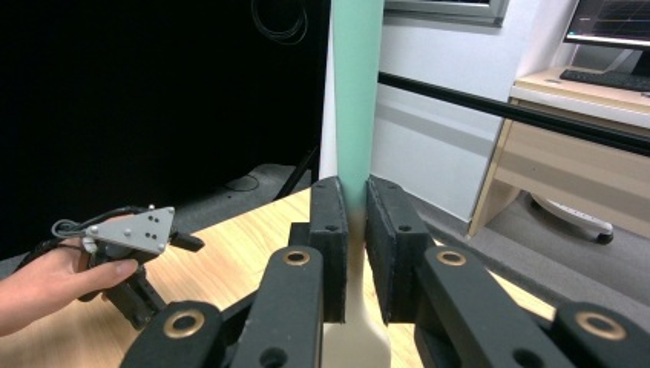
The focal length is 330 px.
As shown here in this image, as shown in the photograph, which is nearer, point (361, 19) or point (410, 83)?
point (361, 19)

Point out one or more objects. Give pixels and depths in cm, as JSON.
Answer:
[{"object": "wooden desk", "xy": [583, 154], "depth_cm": 117.4}, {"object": "teal handle", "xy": [356, 92], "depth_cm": 8.4}]

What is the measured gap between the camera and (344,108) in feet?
0.28

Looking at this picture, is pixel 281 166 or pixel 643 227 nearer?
pixel 643 227

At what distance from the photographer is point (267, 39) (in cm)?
157.5

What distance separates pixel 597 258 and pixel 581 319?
188.2 centimetres

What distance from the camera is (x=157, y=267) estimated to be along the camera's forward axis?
1.656 feet

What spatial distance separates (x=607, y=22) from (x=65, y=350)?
70.52 inches

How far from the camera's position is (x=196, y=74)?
55.76 inches

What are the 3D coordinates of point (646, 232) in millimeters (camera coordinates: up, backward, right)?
(-163, -1112, 1079)

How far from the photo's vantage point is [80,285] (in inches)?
12.60

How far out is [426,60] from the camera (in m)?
1.45

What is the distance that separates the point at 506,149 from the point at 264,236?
118.4 centimetres

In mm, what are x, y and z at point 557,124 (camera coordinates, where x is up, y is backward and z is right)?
(168, -947, 667)

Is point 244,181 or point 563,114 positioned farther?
point 244,181

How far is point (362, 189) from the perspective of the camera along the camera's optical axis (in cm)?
9.9

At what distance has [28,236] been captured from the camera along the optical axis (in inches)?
49.03

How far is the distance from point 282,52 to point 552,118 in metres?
1.22
